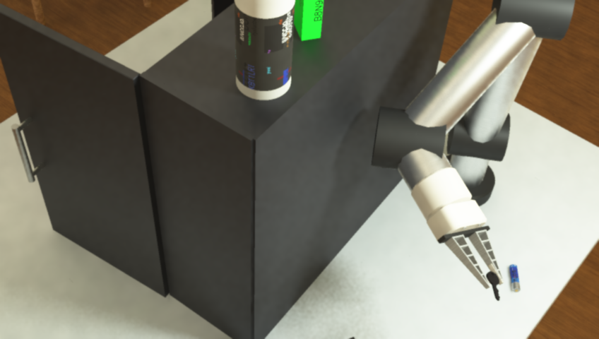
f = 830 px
Q: Out of the battery at (514,278) and the key at (494,281), which one is the farther away?
[A] the battery
[B] the key
A: [A] the battery
Q: How much extra distance from the camera does the point at (548,41) have compared with the point at (287,134)?
[A] 6.3 ft
[B] 9.6 ft
[C] 14.7 ft
A: [A] 6.3 ft
Q: What's the z-distance of the point at (406,97) from the camera?
[A] 9.4 ft
[B] 4.5 ft
A: [B] 4.5 ft
Q: Need depth of the point at (77,304) from the camera.
[A] 4.5 ft
[B] 6.9 ft
A: [A] 4.5 ft
Q: At what distance from the camera does the point at (357,231) appear?
[A] 10.7 ft
[B] 4.9 ft
A: [B] 4.9 ft
